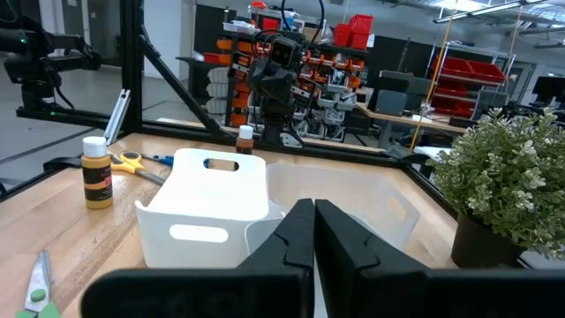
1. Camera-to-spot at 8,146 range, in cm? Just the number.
226.0
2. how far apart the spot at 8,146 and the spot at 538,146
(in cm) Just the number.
316.2
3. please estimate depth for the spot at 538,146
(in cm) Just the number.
31.1
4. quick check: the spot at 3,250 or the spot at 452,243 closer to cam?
spot at 3,250
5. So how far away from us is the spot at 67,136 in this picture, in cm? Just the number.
263.9
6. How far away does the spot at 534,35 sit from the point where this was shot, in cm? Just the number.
424.4
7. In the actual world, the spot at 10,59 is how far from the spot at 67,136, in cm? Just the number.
245.2
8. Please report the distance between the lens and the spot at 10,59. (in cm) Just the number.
63.5
